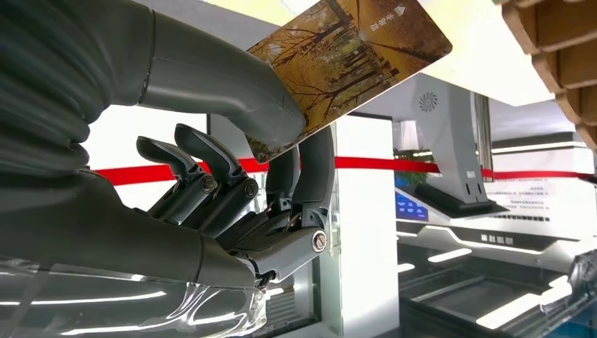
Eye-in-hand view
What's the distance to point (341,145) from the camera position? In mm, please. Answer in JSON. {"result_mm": 3615}
